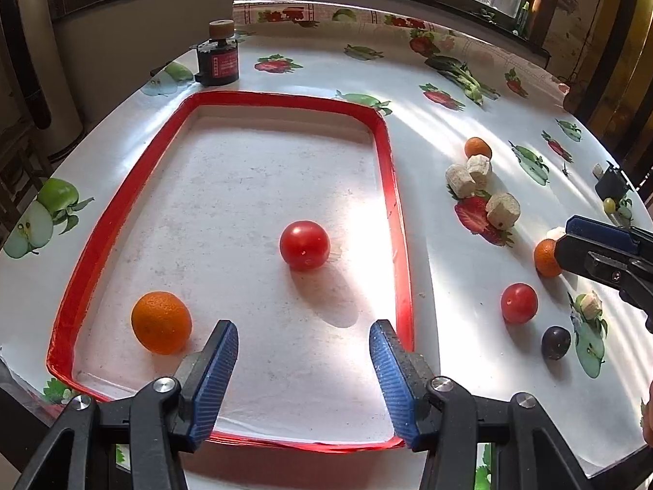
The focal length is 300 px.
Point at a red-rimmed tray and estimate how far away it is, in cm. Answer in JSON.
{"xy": [398, 222], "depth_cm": 19.7}
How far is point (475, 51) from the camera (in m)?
0.501
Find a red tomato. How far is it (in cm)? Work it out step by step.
Pixel: (304, 245)
Edge pixels: (279, 246), (330, 246)
Apparent size = 330 - 279 = 51 px
Real size ~ 3.2 cm
Distance = focal length * real size / apparent size = 300 * 3.2 / 51 = 18.8 cm
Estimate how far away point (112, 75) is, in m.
1.321
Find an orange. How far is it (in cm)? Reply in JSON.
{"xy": [161, 323], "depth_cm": 14.0}
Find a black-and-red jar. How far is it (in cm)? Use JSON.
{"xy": [218, 61], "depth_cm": 32.9}
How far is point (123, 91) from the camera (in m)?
1.422
